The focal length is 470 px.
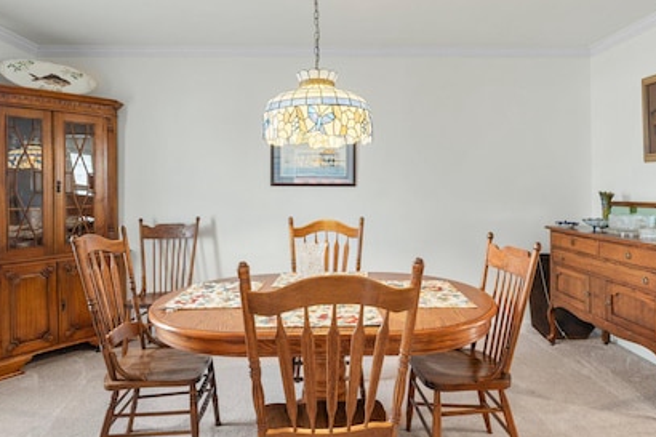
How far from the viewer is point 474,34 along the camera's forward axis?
3493 mm

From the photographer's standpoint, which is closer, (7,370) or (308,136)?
(308,136)

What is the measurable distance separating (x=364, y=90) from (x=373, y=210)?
1022 mm

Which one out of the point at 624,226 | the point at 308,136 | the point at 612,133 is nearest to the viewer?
the point at 308,136

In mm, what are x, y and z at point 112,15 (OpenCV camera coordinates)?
(-1451, -1379, 3092)

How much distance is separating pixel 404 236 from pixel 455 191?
0.58m

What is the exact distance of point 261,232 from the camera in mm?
4014

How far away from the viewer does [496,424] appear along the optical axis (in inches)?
99.5

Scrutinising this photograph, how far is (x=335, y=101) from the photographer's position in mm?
1971

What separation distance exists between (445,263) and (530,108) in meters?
1.51

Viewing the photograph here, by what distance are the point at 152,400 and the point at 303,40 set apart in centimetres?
271

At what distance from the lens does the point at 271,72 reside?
3.89 metres

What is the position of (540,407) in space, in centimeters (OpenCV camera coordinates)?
(118, 103, 273)

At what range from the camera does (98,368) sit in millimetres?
3351

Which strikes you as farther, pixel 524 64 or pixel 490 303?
pixel 524 64

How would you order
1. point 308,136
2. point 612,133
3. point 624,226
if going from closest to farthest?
point 308,136
point 624,226
point 612,133

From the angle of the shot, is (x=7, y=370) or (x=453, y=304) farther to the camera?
(x=7, y=370)

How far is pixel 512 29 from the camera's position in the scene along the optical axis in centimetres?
338

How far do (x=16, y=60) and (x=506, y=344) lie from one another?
11.8 ft

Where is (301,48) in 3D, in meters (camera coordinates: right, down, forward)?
(-0.22, -1.43, 3.84)

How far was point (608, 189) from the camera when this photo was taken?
380cm

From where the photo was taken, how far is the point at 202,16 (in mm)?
3117

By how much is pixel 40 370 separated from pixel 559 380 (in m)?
3.39
